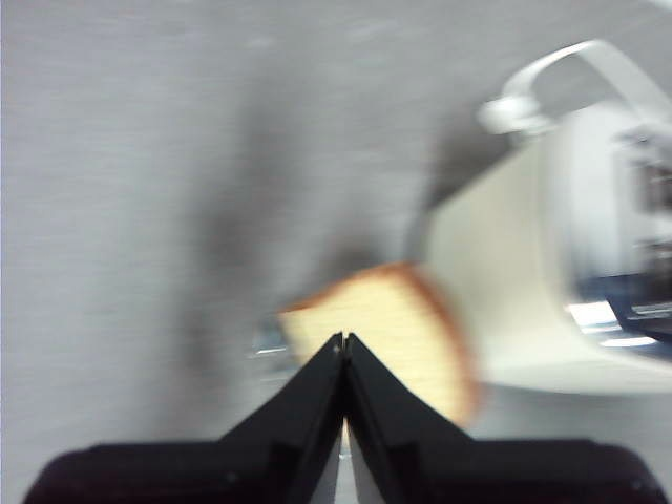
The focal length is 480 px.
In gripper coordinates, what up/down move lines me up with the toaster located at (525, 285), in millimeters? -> 33 millimeters down
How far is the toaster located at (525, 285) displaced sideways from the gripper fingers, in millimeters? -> 96 millimeters to the right
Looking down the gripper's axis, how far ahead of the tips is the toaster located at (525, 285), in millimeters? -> 117 millimeters
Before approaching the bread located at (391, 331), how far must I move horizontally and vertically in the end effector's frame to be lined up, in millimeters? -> 26 millimeters to the right; 62 millimeters down
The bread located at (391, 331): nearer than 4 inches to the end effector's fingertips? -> no
